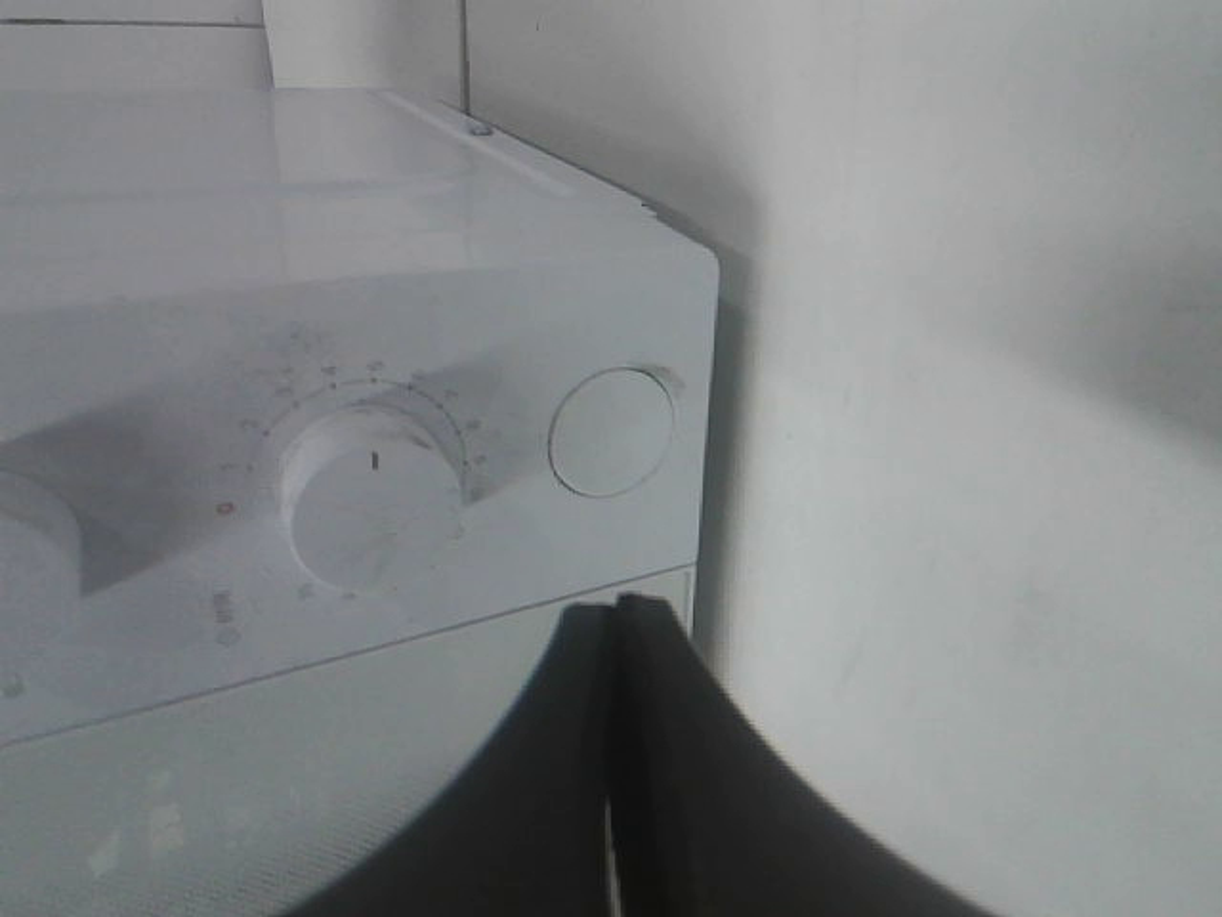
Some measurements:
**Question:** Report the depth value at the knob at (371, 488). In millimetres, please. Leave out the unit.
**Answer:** 198

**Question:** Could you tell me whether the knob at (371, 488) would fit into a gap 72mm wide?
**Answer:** yes

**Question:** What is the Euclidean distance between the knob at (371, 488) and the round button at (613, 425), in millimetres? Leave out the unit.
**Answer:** 65

